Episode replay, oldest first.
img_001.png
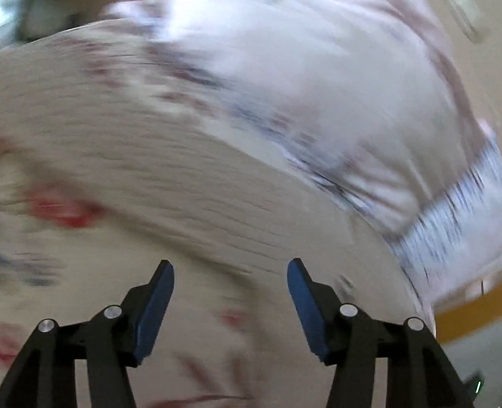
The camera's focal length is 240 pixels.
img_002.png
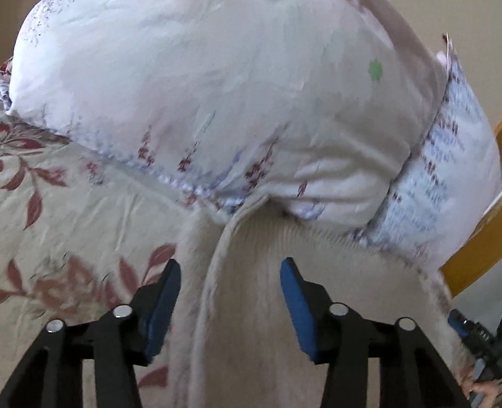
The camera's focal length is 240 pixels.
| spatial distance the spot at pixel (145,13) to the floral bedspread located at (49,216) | 180 millimetres |
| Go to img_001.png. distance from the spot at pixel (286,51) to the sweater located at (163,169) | 176 millimetres |
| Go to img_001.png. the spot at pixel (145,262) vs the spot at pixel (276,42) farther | the spot at pixel (276,42) |
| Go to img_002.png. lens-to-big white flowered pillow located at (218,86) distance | 168 millimetres |
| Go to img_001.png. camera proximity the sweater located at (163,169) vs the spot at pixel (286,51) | the sweater located at (163,169) |
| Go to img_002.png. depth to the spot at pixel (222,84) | 168 millimetres |
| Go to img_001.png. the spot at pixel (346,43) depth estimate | 204 millimetres |
